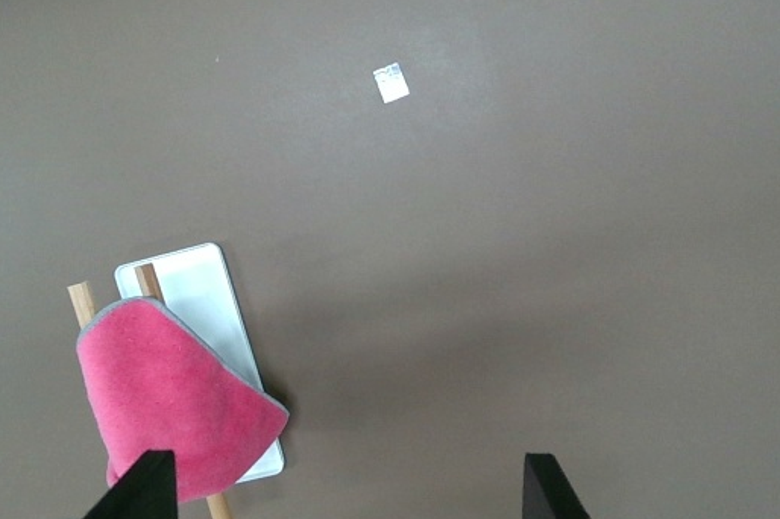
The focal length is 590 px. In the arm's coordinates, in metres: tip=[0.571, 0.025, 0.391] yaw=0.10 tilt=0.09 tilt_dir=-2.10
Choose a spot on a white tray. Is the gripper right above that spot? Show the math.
White tray: at (195, 279)
Where the gripper would land: (400, 241)
Error right in the picture ≈ -0.199 m
Error up in the picture ≈ -0.033 m
Picture right, in the arm's axes = (cos(yaw), sin(yaw)) = (cos(0.10), sin(0.10)) = (0.995, 0.100)
Picture up, in the arm's axes = (-sin(yaw), cos(yaw)) = (-0.100, 0.995)
Move = error right × picture right + error up × picture up = -0.199 × (0.995, 0.100) + (-0.033) × (-0.100, 0.995) = (-0.195, -0.053) m
New position = tip + move = (0.571, 0.025) + (-0.195, -0.053) = (0.376, -0.028) m
Length of the move = √((-0.195)² + (-0.053)²) = 0.202 m
Lined up (within 0.02 m)? 0.202 ≥ 0.02, so no
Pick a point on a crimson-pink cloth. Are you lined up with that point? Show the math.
Crimson-pink cloth: at (161, 390)
Where the gripper would land: (400, 241)
Error right in the picture ≈ -0.187 m
Error up in the picture ≈ -0.097 m
Picture right, in the arm's axes = (cos(yaw), sin(yaw)) = (cos(0.10), sin(0.10)) = (0.995, 0.100)
Picture up, in the arm's axes = (-sin(yaw), cos(yaw)) = (-0.100, 0.995)
Move = error right × picture right + error up × picture up = -0.187 × (0.995, 0.100) + (-0.097) × (-0.100, 0.995) = (-0.176, -0.115) m
New position = tip + move = (0.571, 0.025) + (-0.176, -0.115) = (0.395, -0.090) m
Length of the move = √((-0.176)² + (-0.115)²) = 0.210 m
Lined up (within 0.02 m)? 0.210 ≥ 0.02, so no
